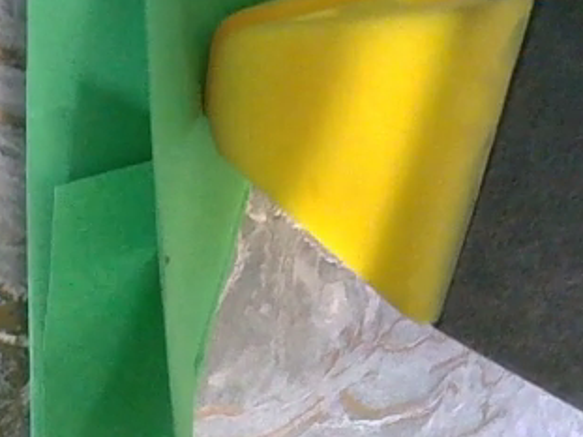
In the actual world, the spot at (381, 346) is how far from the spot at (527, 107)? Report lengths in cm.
That's roughly 10.5 centimetres.
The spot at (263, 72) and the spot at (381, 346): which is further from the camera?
The spot at (381, 346) is the more distant one.
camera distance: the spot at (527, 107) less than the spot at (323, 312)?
Yes.
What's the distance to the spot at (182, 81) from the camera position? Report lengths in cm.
Approximately 9.7 centimetres.
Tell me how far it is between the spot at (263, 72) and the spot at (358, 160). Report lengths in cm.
1.7 centimetres
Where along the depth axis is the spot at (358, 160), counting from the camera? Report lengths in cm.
Looks like 8.1 centimetres.
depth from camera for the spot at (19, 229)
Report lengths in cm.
Roughly 9.0 centimetres.
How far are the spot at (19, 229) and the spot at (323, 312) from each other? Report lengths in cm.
Around 7.2 centimetres.
